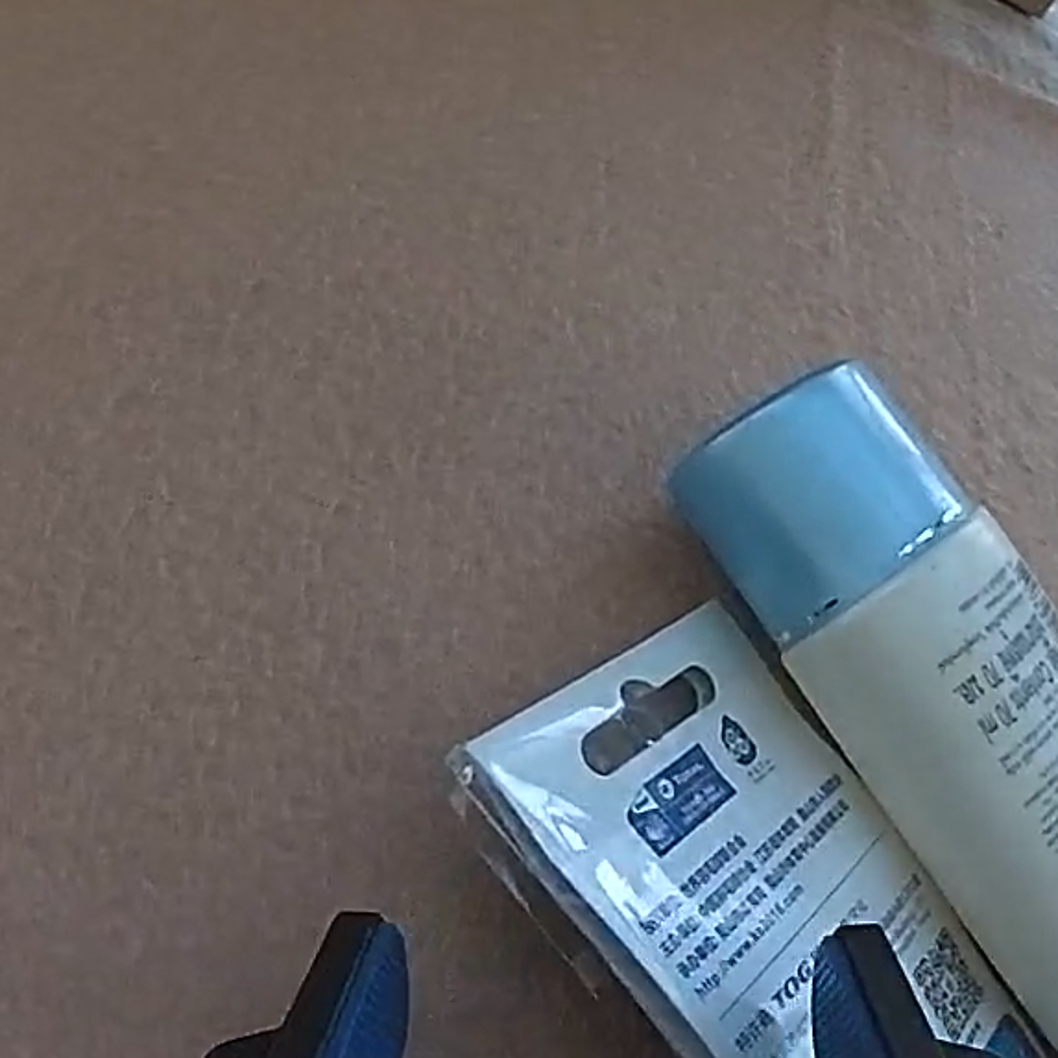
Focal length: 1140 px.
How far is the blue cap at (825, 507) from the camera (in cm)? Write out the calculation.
Real size ≈ 2.9 cm
Edge pixels: (752, 407), (880, 583)
Size in pixels = √((880 - 752)² + (583 - 407)²) = 218 px
Distance from the camera = focal length · real size / size in pixels = 1140 · 2.9 / 218 = 15.2 cm
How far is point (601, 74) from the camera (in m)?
0.207
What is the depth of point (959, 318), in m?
0.218
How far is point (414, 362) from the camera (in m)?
0.168
